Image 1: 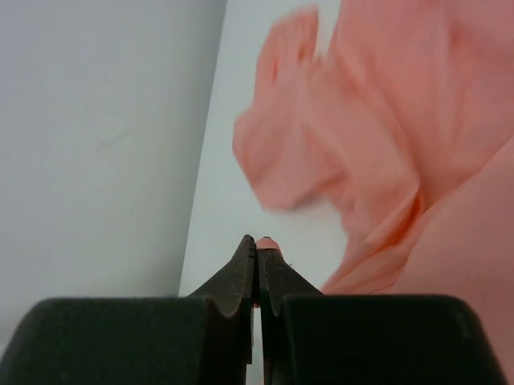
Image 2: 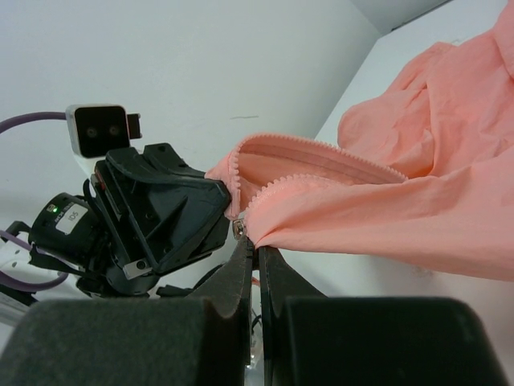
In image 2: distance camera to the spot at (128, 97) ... 29.0 inches.
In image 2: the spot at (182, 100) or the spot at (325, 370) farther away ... The spot at (182, 100).
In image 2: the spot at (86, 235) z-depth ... 11.0 inches.
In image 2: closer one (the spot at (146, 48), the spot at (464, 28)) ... The spot at (464, 28).
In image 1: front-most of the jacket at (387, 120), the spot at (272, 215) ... The jacket at (387, 120).
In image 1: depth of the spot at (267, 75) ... 17.5 inches.
